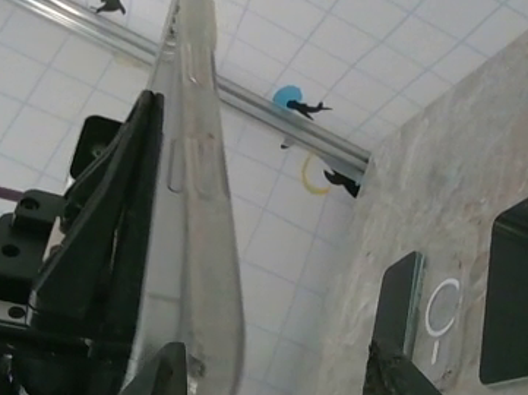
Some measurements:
<question>Which way, closer to the camera or farther from it, must the dark phone at (519,286) be carried to arrive at the case at (195,205)?</question>
<answer>closer</answer>
<question>So in this frame, is the gripper off to the right or the left of the case at (195,205)?</question>
<answer>right</answer>
<question>The dark phone at (519,286) right of hand?</question>
<answer>yes</answer>
<question>Starting at the case at (195,205) in the picture, would you move down or up to reach the dark phone at (519,286)?</question>
<answer>down</answer>
